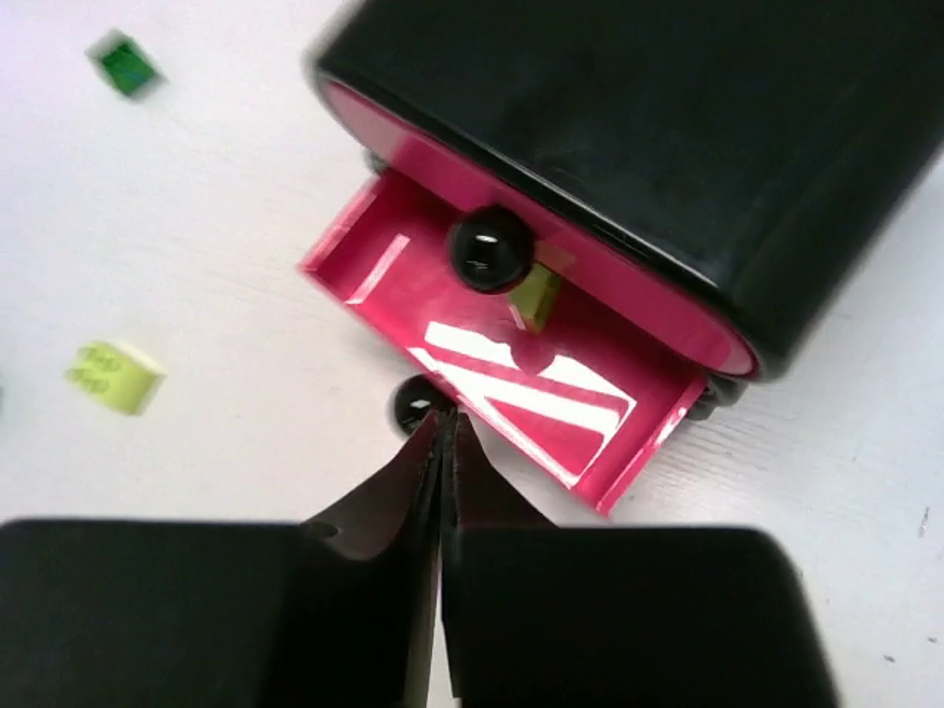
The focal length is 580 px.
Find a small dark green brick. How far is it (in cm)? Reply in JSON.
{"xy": [120, 58], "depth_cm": 42.9}
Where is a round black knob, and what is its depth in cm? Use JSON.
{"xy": [490, 244], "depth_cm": 19.0}
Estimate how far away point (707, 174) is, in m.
0.16
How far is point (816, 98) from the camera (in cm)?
15.5
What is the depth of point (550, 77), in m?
0.17
